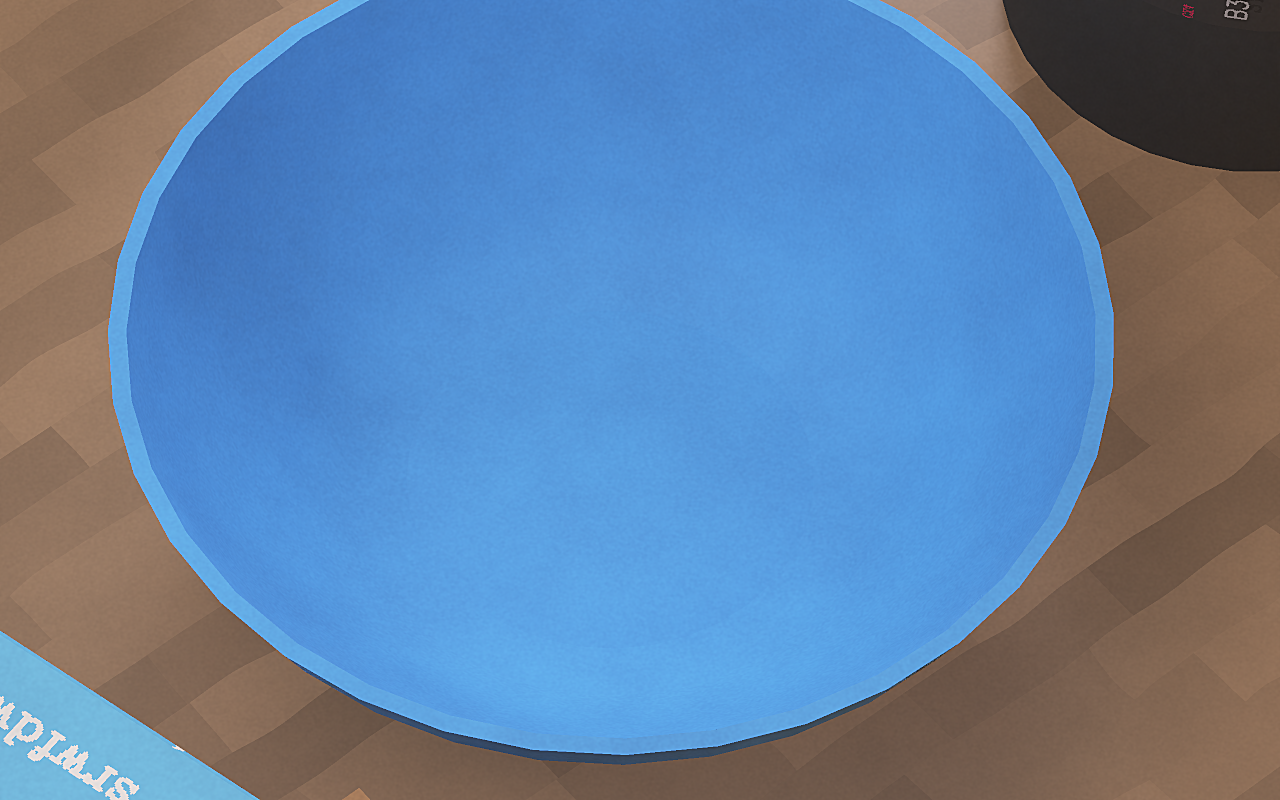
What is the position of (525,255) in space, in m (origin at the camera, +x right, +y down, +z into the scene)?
(-0.020, -0.025, 0.918)

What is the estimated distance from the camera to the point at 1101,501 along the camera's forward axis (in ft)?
2.95

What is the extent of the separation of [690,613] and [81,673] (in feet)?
0.34

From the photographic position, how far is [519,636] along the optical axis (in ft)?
2.88

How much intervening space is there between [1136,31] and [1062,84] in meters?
0.03

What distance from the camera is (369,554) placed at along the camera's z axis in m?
0.88

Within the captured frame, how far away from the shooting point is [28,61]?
95.0cm

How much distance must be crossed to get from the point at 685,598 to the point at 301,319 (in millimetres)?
82

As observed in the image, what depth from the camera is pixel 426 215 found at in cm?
91.3

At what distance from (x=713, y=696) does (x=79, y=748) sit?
24.7 centimetres

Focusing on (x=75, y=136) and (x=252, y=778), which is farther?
(x=75, y=136)

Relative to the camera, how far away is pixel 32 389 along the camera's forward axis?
2.983ft

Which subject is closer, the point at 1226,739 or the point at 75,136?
the point at 1226,739

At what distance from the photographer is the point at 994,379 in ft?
2.90

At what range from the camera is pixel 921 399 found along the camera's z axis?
2.936ft

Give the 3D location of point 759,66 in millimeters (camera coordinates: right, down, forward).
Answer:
(21, -58, 910)

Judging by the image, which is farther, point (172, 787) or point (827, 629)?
point (827, 629)

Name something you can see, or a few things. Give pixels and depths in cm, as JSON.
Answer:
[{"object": "bowl", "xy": [611, 361], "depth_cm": 90.9}]
